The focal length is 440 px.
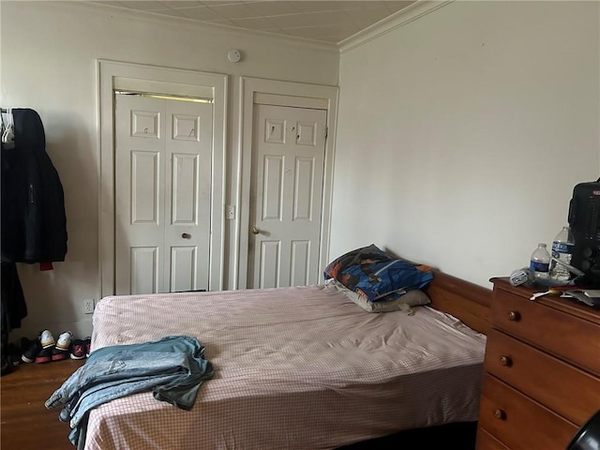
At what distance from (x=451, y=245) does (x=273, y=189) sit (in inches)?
68.1

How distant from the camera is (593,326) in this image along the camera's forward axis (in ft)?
4.12

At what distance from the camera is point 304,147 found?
12.7 ft

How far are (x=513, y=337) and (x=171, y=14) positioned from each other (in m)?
3.08

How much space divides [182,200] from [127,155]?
0.53 metres

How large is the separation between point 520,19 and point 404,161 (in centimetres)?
110

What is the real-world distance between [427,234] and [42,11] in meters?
3.01

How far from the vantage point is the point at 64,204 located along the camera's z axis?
3.20 metres

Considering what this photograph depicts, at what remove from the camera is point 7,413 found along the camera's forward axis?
7.97ft

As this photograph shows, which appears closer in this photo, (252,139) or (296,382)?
(296,382)

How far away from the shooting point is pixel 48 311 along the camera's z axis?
130 inches

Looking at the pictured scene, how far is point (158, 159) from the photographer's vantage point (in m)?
3.47

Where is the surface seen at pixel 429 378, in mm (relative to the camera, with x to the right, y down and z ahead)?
(556, 656, 1897)

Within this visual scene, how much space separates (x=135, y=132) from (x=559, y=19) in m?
2.80

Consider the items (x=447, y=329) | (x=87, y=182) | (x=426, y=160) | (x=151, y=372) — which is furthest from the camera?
(x=87, y=182)

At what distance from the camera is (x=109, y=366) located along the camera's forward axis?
5.56 feet

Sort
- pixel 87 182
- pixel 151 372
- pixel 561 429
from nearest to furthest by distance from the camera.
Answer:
pixel 561 429
pixel 151 372
pixel 87 182

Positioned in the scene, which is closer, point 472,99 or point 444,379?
point 444,379

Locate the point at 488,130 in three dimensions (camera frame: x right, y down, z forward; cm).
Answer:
(100, -50, 233)

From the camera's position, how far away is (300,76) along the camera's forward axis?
3.78m

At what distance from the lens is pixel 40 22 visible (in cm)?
306

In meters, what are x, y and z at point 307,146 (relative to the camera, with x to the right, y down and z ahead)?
(0.07, -0.69, 3.89)

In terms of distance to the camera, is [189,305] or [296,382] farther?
[189,305]
